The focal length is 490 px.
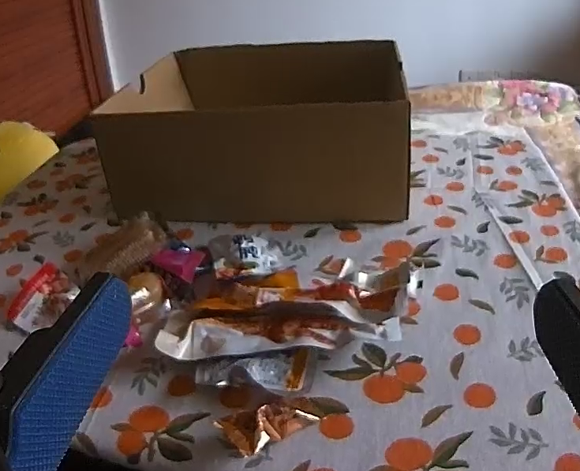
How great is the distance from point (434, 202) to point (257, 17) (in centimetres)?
195.2

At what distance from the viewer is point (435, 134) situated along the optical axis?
61.1 centimetres

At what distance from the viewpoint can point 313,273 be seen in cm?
41.6

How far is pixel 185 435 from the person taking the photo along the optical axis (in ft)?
0.957

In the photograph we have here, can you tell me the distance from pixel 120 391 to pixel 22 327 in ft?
0.403

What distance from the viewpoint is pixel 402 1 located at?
1976mm

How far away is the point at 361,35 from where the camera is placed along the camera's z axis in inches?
82.79

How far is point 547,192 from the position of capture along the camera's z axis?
1.535 ft

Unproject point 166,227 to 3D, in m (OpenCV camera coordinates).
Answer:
(-0.127, -0.005, 0.495)

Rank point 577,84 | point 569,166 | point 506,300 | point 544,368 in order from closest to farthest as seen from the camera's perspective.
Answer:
point 544,368
point 506,300
point 569,166
point 577,84

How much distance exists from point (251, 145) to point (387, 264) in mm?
160

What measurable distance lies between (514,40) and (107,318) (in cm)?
234.4

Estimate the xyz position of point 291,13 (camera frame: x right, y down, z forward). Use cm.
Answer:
(-0.4, -102.5, 209.8)

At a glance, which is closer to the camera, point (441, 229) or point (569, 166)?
point (441, 229)

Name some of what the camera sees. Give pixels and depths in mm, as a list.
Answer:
- snack packets (267,318): 349 mm
- cardboard box (260,152): 436 mm
- table (457,405): 288 mm

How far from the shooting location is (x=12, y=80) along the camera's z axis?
1016 mm

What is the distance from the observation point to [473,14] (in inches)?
76.53

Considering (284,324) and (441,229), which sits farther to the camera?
(441,229)
